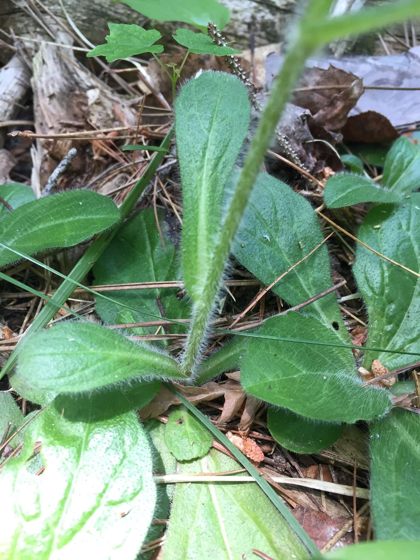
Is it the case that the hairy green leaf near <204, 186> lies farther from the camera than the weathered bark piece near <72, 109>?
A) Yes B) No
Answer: B
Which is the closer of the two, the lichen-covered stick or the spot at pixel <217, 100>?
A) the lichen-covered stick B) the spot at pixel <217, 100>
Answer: B
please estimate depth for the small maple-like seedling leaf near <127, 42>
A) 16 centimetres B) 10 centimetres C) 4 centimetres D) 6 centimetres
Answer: A
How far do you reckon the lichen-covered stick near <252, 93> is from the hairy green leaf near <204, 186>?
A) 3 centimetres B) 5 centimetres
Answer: B
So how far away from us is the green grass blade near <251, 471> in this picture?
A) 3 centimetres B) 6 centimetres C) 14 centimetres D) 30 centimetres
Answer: C
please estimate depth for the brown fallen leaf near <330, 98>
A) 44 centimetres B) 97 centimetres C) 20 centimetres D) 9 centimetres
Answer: C
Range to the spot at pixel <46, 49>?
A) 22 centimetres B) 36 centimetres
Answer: A
